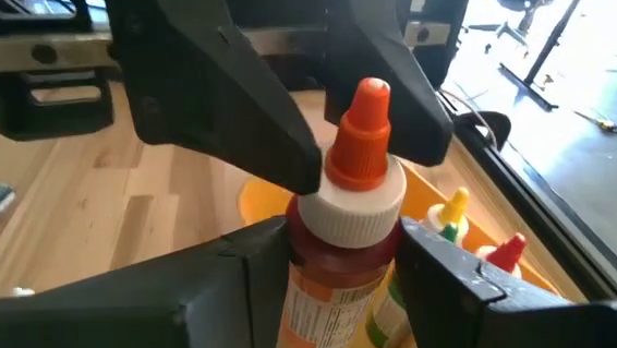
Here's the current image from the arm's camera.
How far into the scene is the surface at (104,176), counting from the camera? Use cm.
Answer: That's 34.7 cm.
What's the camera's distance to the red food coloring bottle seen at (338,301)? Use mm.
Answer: Around 100 mm.
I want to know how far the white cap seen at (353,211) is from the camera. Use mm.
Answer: Somewhere near 82 mm.
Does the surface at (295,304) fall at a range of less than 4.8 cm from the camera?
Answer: No.
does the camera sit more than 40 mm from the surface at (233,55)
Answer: Yes.
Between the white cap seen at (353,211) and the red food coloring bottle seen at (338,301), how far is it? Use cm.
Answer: 3.3 cm
